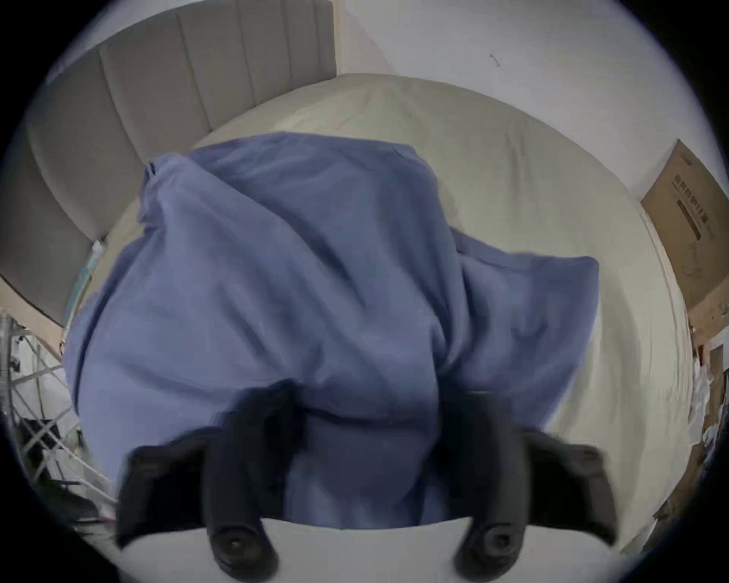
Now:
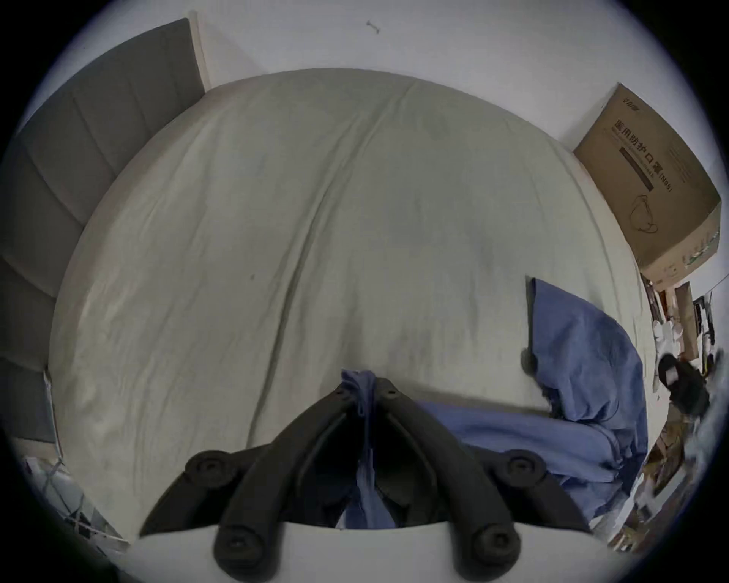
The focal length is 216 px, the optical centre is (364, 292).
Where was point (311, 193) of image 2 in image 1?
[510, 159]
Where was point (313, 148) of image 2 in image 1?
[493, 135]
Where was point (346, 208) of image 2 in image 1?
[535, 176]
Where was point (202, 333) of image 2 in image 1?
[462, 200]
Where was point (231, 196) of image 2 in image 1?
[447, 136]
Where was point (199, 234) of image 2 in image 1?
[429, 146]
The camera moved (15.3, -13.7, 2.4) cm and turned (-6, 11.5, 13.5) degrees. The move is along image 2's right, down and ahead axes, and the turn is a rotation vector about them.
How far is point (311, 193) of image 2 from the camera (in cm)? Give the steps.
Match in image 1: (510, 159)
Lens distortion: too large to triangulate
Depth ≈ 19.3 cm
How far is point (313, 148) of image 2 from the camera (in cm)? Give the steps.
Match in image 1: (493, 135)
Lens distortion: too large to triangulate
Depth ≈ 22.3 cm
